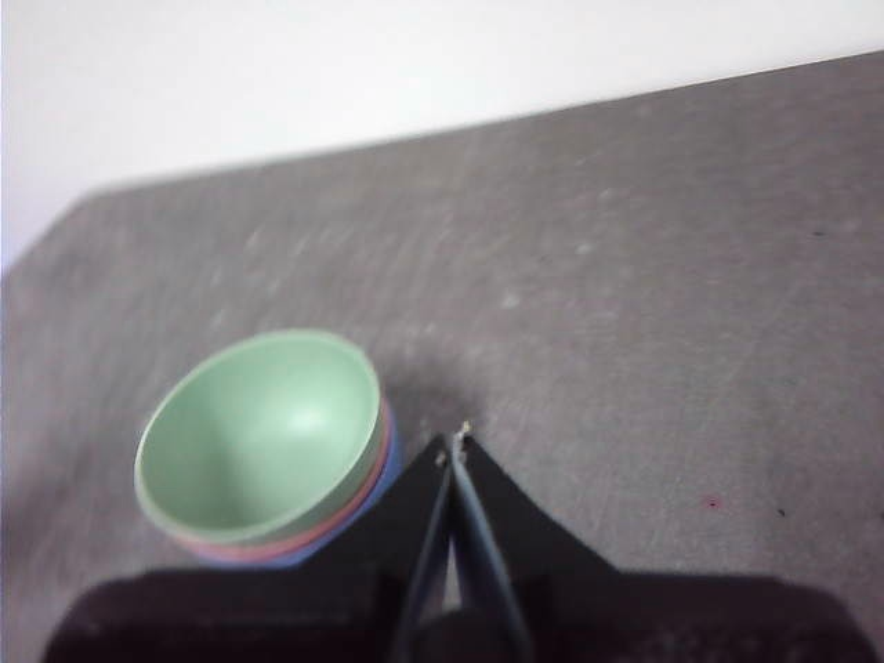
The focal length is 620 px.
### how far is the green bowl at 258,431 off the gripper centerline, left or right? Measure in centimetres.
14.4 cm to the left or so.

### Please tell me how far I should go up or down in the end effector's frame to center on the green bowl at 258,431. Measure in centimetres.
You'd move 16.7 cm down.

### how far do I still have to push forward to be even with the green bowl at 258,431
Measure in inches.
Around 11.4 in to go.

